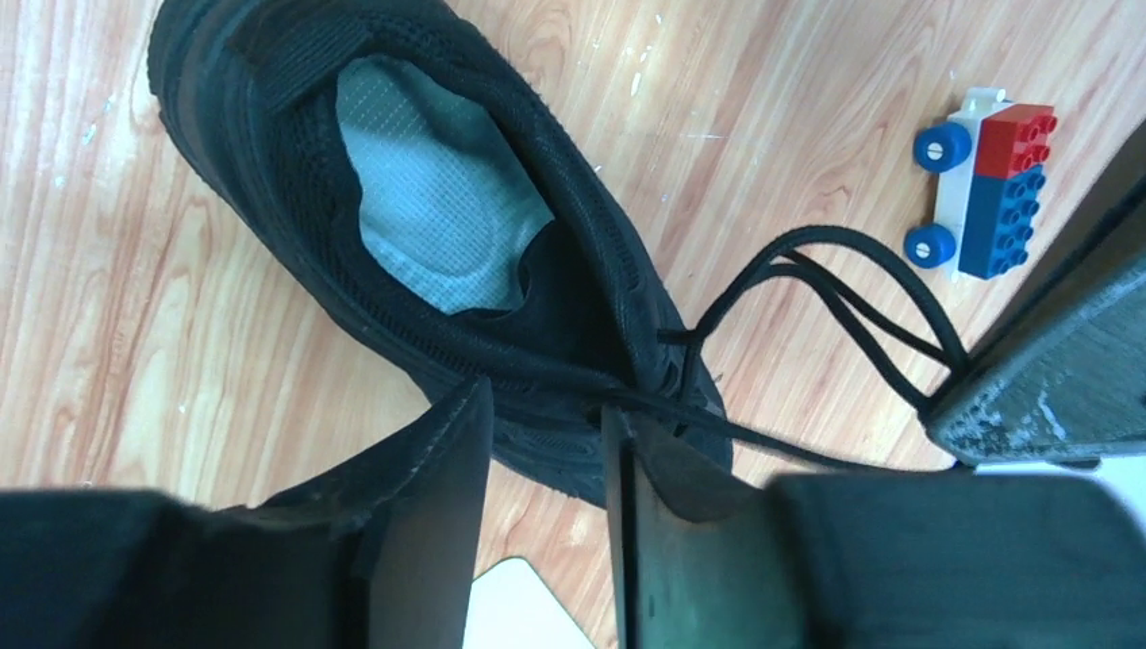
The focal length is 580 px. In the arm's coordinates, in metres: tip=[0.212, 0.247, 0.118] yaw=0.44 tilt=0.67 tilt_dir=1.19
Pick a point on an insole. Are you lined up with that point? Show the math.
Insole: at (456, 212)
Going straight down, the gripper lands at: (531, 379)
Gap right in the image ≈ 0.000 m
Gap up in the image ≈ 0.034 m
Image right, in the arm's axes = (cos(yaw), sin(yaw)) = (cos(0.44), sin(0.44)) = (0.905, 0.426)
Image up, in the arm's axes = (-sin(yaw), cos(yaw)) = (-0.426, 0.905)
Move = gap right * image right + gap up * image up = 0.000 * (0.905, 0.426) + 0.034 * (-0.426, 0.905) = (-0.014, 0.031) m
Target = tip + move = (0.212, 0.247) + (-0.014, 0.031) = (0.198, 0.278) m
Length of the move = sqrt((-0.014)^2 + 0.031^2) = 0.034 m
Lined up (within 0.02 m)? 0.034 >= 0.02, so no
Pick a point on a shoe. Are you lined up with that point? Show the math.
Shoe: at (384, 149)
Going straight down, the gripper lands at: (531, 379)
Gap right in the image ≈ -0.020 m
Gap up in the image ≈ 0.056 m
Image right, in the arm's axes = (cos(yaw), sin(yaw)) = (cos(0.44), sin(0.44)) = (0.905, 0.426)
Image up, in the arm's axes = (-sin(yaw), cos(yaw)) = (-0.426, 0.905)
Move = gap right * image right + gap up * image up = -0.020 * (0.905, 0.426) + 0.056 * (-0.426, 0.905) = (-0.042, 0.042) m
Target = tip + move = (0.212, 0.247) + (-0.042, 0.042) = (0.170, 0.289) m
Length of the move = sqrt((-0.042)^2 + 0.042^2) = 0.059 m
Lined up (within 0.02 m)? 0.059 >= 0.02, so no
